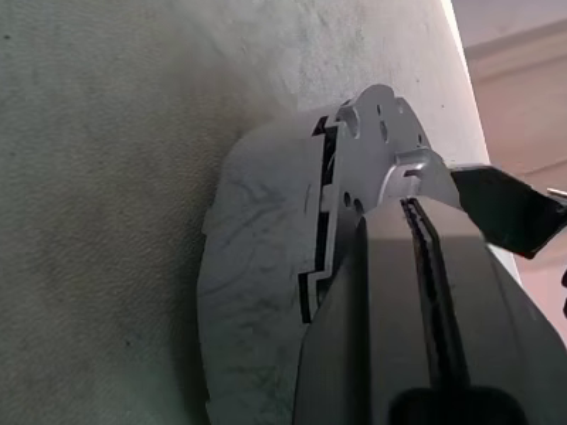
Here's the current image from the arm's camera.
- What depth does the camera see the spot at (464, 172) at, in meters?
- 0.193 meters from the camera.
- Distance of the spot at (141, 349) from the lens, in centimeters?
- The spot at (141, 349) sits about 10.0 centimeters away.
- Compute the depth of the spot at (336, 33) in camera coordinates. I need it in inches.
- The camera is 8.5 inches from the spot at (336, 33).
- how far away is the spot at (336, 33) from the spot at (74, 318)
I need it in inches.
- Estimated: 6.4 inches.
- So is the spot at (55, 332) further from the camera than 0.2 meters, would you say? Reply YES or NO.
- NO
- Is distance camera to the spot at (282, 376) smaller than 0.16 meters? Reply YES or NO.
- YES
